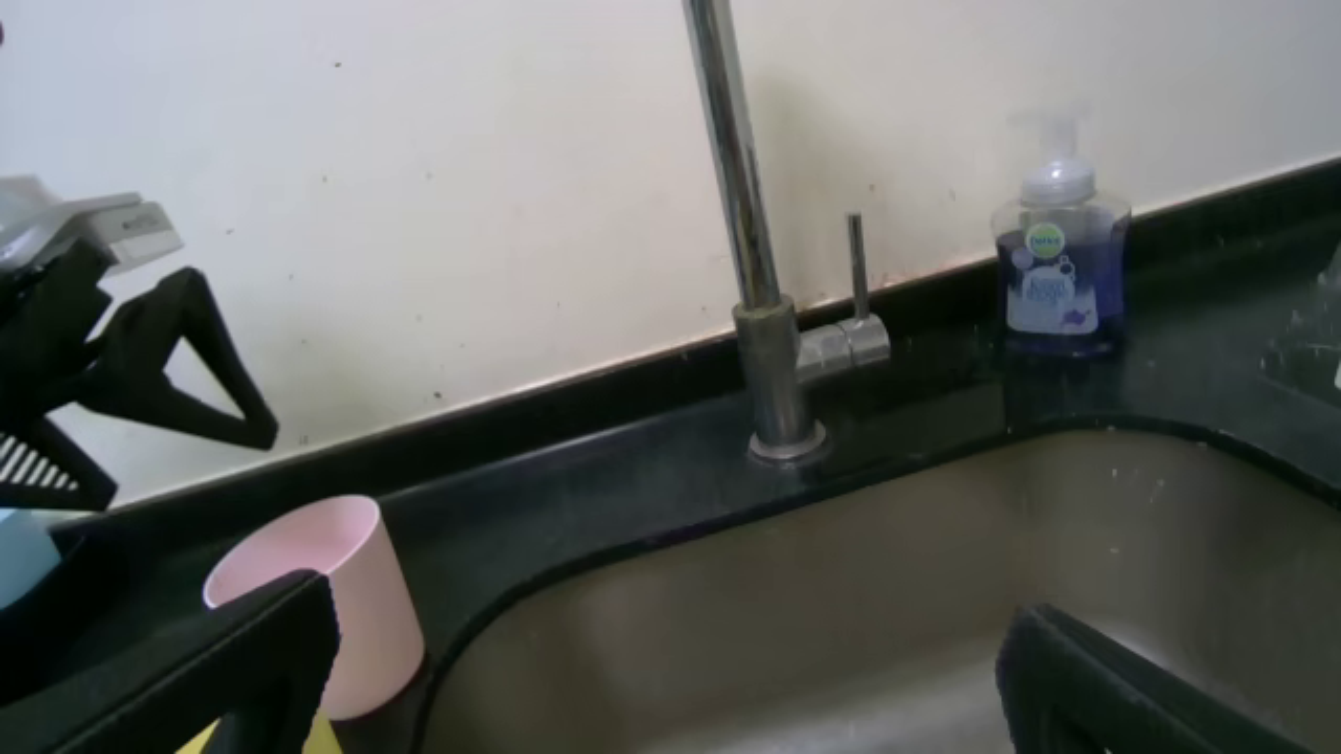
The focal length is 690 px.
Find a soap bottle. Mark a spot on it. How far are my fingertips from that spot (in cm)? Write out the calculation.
Where the fingertips would meet: pixel (670, 627), depth ≈ 9.7 cm
Soap bottle: pixel (1059, 229), depth ≈ 46.9 cm
Forward = object depth - fingertip depth = 46.9 - 9.7 = 37.2 cm
Right of the fingertips ≈ 26.9 cm
Down from the fingertips ≈ -14.1 cm
Total distance = √(forward² + right² + down²) = √(37.2² + 26.9² + (-14.1)²) = 48.0 cm
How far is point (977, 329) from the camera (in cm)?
54.8
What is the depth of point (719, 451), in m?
0.468
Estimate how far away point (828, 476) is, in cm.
41.4
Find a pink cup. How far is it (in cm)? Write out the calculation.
Pixel: (327, 537)
Opposite edges: (264, 529), (415, 667)
Span in pixels = √((415 - 264)² + (667 - 529)²) = 205 px
Physical span ≈ 9.9 cm
Distance = focal length × physical span / span in pixels = 690 × 9.9 / 205 = 33.3 cm
